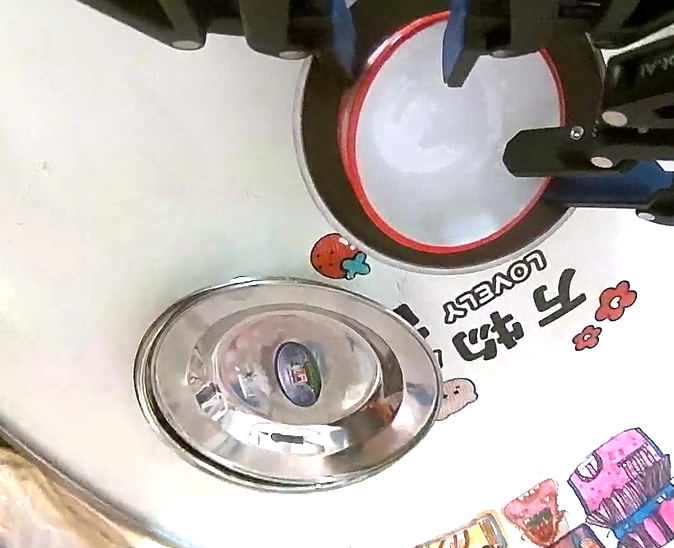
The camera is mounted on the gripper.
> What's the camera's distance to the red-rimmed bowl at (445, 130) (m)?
Roughly 0.156 m from the viewpoint.
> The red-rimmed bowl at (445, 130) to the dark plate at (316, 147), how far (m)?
0.045 m
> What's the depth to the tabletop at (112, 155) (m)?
0.220 m.
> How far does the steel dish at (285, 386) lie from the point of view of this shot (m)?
Close to 0.285 m.
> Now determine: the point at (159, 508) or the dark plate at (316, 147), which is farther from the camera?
The point at (159, 508) is the more distant one.
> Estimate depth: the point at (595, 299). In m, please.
Maybe 0.279 m.
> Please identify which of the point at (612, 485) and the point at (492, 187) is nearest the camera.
The point at (492, 187) is the nearer one.
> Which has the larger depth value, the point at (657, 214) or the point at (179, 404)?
The point at (179, 404) is the more distant one.
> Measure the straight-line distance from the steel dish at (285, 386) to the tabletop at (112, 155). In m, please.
Roughly 0.161 m in a straight line.
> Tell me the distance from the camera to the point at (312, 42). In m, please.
Its depth is about 0.095 m.
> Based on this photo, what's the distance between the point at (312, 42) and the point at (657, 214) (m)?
It comes to 0.136 m.
